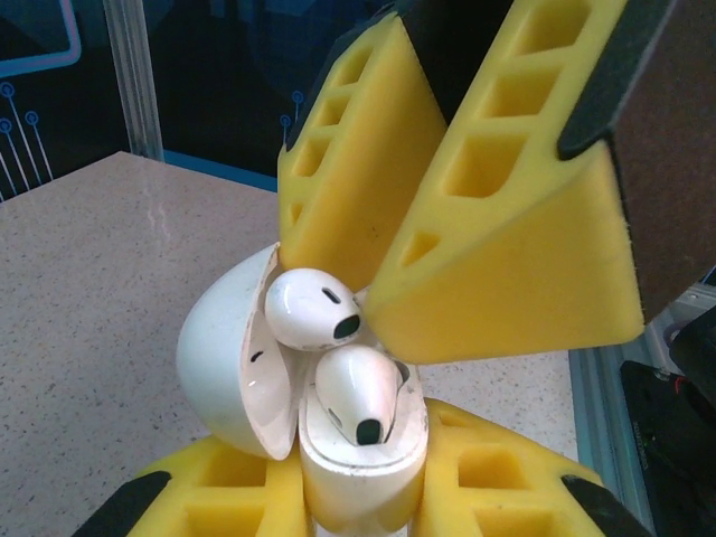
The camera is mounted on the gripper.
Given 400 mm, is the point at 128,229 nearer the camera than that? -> nope
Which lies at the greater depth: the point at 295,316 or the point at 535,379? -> the point at 535,379
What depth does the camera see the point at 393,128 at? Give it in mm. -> 96 mm
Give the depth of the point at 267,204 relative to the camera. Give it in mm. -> 628 mm
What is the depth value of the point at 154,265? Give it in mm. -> 485 mm
